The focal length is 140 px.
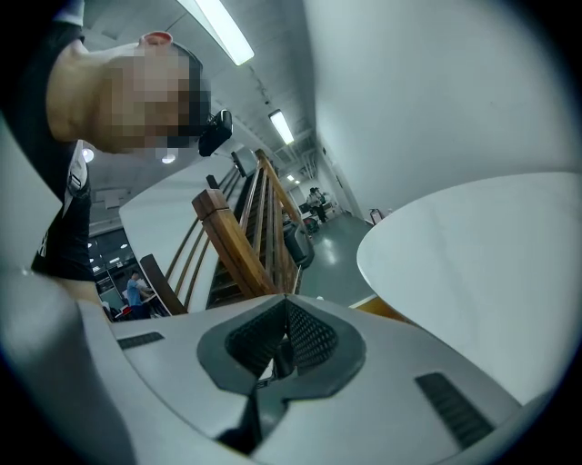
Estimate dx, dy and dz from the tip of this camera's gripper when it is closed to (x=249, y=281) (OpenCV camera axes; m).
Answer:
(-0.250, 0.283, 0.712)

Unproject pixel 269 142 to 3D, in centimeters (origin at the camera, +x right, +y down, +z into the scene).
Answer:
(-49.9, -209.5, 297.3)

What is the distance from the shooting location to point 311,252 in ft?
8.014

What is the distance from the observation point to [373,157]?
1.180 metres

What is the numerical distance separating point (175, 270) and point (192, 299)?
0.478 m

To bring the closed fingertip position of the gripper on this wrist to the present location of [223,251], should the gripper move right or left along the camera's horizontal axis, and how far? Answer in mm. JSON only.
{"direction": "left", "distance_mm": 409}

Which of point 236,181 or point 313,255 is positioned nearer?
point 313,255

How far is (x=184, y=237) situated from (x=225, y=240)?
5.921 ft

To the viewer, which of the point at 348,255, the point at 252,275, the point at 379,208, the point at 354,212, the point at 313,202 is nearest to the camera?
the point at 252,275

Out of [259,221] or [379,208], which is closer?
[259,221]

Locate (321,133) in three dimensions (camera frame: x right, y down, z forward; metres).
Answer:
(0.626, -1.936, 2.409)

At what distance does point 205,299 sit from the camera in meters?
1.763

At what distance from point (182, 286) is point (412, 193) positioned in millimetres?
2809

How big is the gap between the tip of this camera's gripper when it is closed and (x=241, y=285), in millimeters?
854

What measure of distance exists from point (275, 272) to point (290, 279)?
0.413 metres

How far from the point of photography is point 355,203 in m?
3.023

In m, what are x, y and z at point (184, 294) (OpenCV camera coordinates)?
(-1.485, 0.923, 1.533)

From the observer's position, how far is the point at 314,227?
4.253 meters

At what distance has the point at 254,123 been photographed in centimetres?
206.7

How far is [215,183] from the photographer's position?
3.130 m

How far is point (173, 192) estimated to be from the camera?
2.063 metres

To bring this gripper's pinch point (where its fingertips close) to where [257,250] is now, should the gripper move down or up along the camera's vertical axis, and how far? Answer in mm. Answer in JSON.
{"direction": "down", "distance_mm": 116}

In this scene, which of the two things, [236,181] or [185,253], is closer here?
[185,253]

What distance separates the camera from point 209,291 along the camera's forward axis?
1870mm

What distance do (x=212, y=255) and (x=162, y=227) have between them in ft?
3.212

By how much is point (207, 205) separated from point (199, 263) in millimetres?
1736

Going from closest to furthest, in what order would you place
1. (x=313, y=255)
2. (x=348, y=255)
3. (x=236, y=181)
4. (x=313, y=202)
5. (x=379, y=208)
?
(x=379, y=208) → (x=348, y=255) → (x=313, y=255) → (x=236, y=181) → (x=313, y=202)
